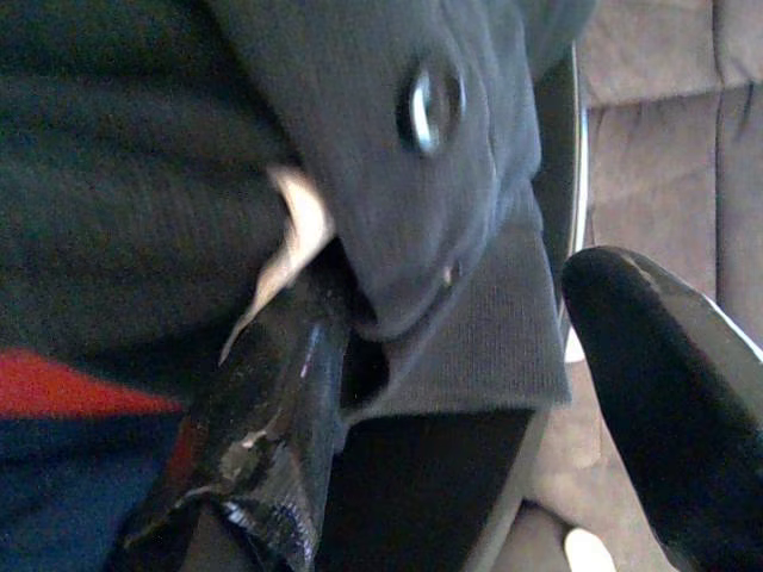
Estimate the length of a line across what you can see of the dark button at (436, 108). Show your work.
Actual size ≈ 1.4 cm
Edge pixels: (436, 58), (436, 150)
Size in pixels = 150 − 58 = 92 px
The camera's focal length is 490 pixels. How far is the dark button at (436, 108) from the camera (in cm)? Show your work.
Depth = focal length × actual size ÷ size in pixels = 490 × 1.4 ÷ 92 = 7.5 cm
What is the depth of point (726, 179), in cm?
73.5
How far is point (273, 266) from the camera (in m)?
0.078
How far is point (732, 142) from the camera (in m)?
0.726
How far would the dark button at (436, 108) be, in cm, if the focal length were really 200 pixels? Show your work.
Depth = focal length × actual size ÷ size in pixels = 200 × 1.4 ÷ 92 = 3.0 cm
